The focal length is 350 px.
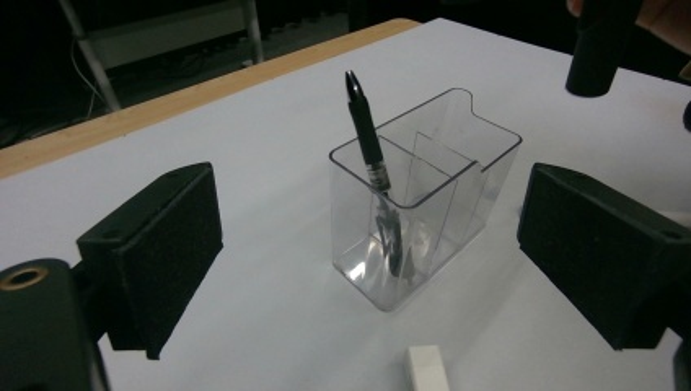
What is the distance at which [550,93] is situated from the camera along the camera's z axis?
18.16 inches

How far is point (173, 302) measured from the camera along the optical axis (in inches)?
2.88

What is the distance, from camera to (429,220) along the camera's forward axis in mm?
191

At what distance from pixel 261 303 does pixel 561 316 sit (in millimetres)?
204

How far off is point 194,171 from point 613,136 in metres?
0.463

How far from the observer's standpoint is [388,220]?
7.11 inches

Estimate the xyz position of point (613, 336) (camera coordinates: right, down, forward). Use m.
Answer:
(0.054, 0.028, 0.070)

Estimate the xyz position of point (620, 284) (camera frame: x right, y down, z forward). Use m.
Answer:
(0.054, 0.018, 0.069)

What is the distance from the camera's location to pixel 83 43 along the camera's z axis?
1.332 meters

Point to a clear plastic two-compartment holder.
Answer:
[424, 202]

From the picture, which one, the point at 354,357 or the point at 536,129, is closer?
the point at 354,357

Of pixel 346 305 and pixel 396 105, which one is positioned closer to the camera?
pixel 346 305

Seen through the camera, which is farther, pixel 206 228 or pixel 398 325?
pixel 398 325

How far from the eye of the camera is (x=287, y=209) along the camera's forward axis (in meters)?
0.309

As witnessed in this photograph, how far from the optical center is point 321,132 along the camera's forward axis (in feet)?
1.294

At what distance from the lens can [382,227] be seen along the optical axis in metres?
0.188

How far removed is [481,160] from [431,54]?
0.343 m

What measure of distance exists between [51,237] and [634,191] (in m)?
0.514
